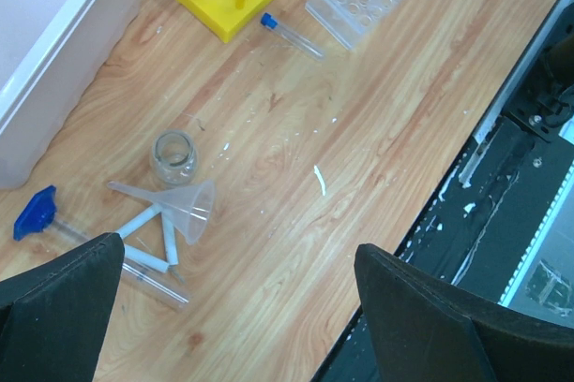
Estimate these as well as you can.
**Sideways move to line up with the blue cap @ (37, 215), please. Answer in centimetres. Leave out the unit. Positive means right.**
-18.0

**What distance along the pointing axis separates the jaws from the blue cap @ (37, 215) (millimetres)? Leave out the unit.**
130

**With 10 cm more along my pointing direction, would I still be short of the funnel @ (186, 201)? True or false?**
true

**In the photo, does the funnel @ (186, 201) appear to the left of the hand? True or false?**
true

